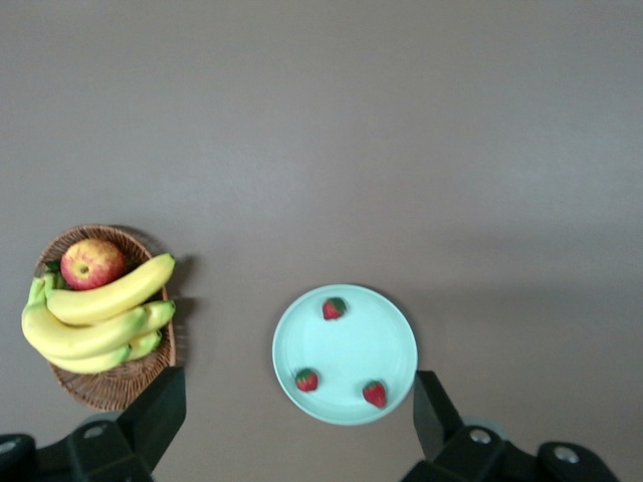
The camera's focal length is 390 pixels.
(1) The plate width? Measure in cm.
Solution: 20.0
